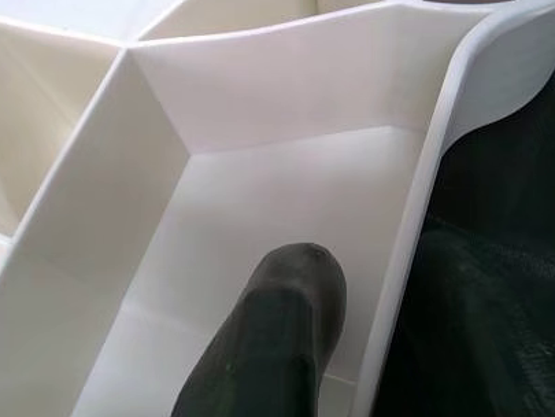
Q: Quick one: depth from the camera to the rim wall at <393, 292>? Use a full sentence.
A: In camera coordinates, the rim wall at <393, 292> has a depth of 7.0 cm.
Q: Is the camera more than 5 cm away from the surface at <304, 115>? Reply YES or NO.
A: YES.
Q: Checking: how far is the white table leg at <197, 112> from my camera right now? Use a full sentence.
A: I don't see a white table leg.
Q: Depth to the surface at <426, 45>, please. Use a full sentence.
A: The range from the camera to the surface at <426, 45> is 9.7 cm.
